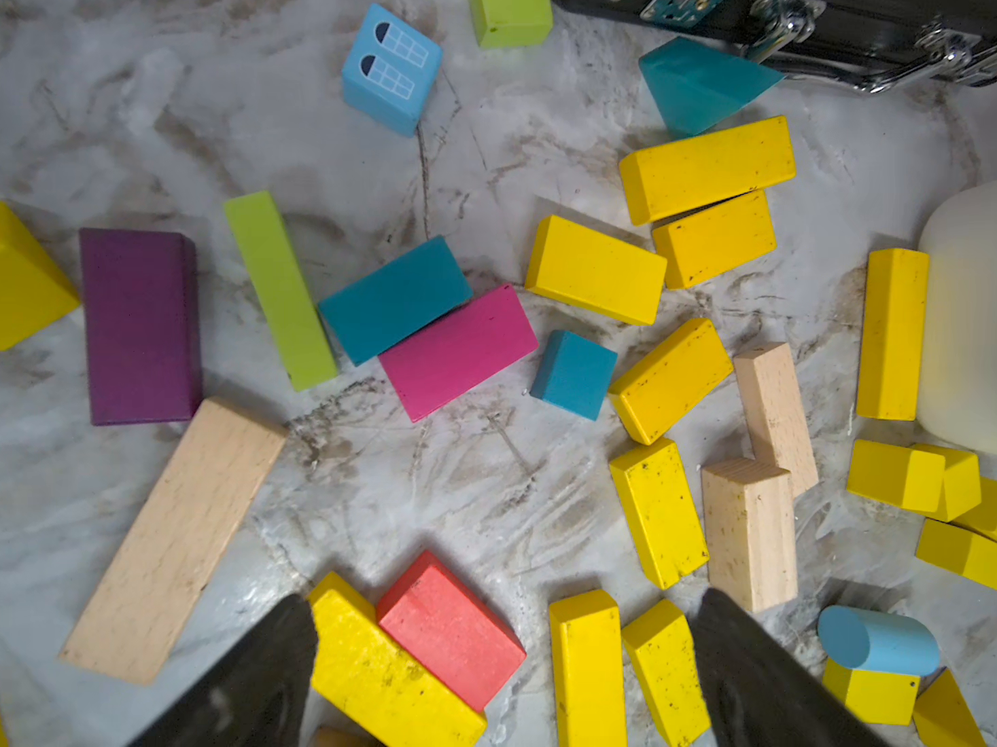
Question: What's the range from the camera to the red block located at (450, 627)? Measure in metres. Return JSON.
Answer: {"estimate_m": 0.184}

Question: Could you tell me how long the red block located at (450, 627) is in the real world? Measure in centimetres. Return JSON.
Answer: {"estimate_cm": 6.2}

